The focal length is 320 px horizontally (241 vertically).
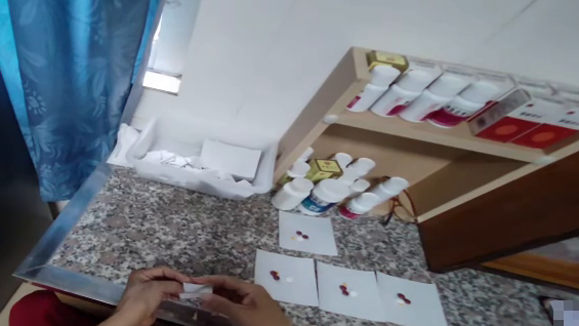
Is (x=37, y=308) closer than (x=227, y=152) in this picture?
Yes

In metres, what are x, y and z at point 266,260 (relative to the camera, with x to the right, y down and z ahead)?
(-0.031, 0.207, 0.539)

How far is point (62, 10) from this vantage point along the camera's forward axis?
41.4 cm

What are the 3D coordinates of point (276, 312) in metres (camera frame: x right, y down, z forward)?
(-0.009, 0.225, 0.375)

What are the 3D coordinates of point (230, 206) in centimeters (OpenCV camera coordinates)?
(-10.0, 10.5, 61.1)

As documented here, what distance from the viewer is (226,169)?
697mm

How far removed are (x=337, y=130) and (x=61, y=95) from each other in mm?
515

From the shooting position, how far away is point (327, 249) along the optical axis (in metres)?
0.618

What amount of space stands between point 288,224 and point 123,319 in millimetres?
379

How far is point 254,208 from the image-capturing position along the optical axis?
0.633 m

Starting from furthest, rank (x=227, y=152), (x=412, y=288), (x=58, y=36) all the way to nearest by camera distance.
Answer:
(x=227, y=152)
(x=412, y=288)
(x=58, y=36)

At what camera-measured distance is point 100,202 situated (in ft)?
1.615

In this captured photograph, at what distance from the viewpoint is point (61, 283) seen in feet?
1.167

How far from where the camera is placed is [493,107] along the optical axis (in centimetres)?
60.5

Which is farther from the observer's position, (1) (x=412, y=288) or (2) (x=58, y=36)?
(1) (x=412, y=288)

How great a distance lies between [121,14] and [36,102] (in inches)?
9.59

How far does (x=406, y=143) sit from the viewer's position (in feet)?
2.513

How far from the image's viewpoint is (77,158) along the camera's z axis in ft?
2.143

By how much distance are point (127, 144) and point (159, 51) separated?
0.245 metres

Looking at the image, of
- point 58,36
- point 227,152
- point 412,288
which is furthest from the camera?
point 227,152

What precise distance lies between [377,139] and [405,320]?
409 mm

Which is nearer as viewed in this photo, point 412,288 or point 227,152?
point 412,288

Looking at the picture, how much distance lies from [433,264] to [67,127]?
735 mm
